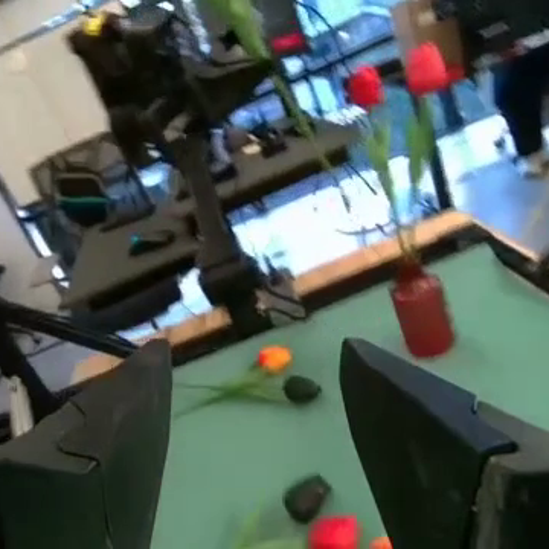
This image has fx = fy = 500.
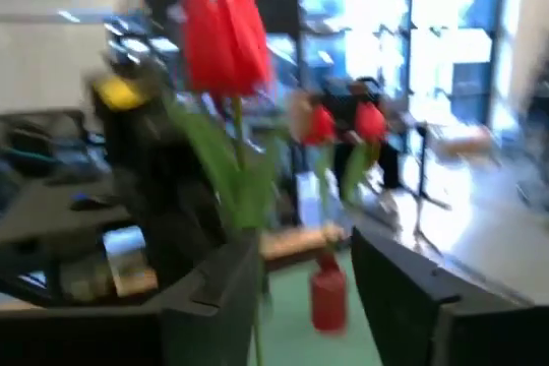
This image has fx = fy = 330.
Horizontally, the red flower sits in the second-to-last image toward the right.
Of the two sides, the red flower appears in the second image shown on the right.
